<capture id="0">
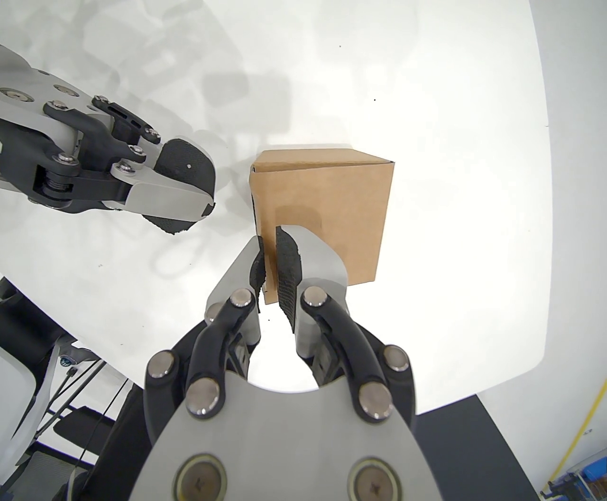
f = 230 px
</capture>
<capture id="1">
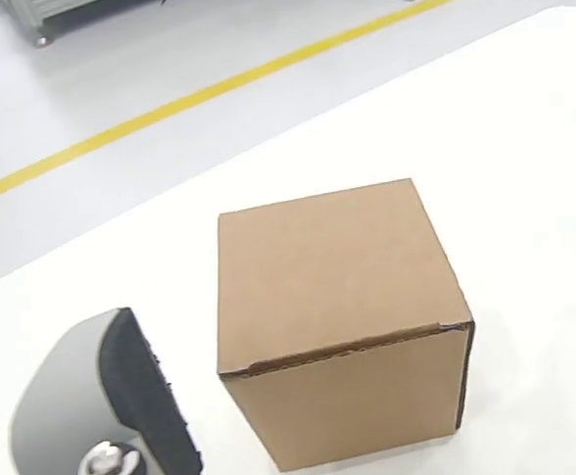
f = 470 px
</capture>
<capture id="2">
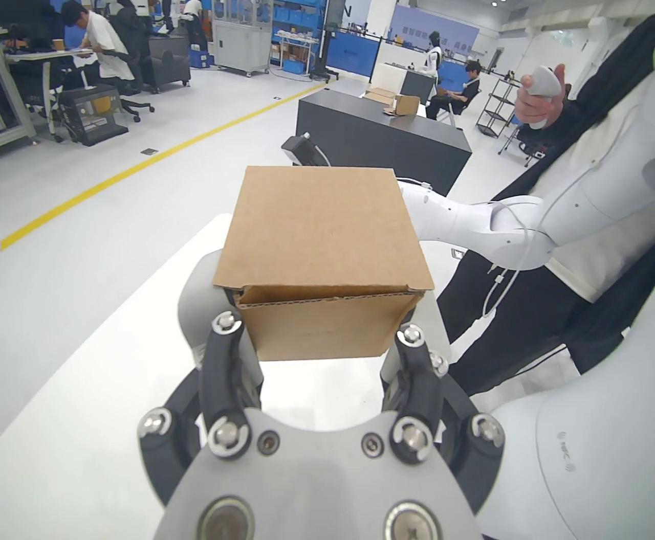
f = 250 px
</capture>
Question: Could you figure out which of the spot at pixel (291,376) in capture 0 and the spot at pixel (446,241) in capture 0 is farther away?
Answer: The spot at pixel (291,376) in capture 0 lies farther out.

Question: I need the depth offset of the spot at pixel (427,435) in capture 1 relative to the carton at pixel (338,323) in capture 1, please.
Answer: Estimated 4.0 cm.

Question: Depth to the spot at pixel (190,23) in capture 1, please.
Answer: Estimated at 260.9 cm.

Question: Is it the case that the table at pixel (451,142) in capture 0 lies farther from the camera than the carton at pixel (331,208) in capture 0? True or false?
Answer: true

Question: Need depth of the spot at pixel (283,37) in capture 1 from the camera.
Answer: Looks like 229.6 cm.

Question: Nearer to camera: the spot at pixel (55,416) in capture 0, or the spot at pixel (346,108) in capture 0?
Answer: It's the spot at pixel (346,108) in capture 0.

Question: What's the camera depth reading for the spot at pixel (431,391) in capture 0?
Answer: Maybe 36.8 cm.

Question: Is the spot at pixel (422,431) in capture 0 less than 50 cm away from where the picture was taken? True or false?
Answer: false

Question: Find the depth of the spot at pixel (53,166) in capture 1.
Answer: The camera is 181.4 cm from the spot at pixel (53,166) in capture 1.

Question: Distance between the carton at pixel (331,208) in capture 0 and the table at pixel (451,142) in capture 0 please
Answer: Somewhere around 15.9 cm.

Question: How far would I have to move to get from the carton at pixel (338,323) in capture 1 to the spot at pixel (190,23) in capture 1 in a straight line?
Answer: Looks like 272.0 cm.

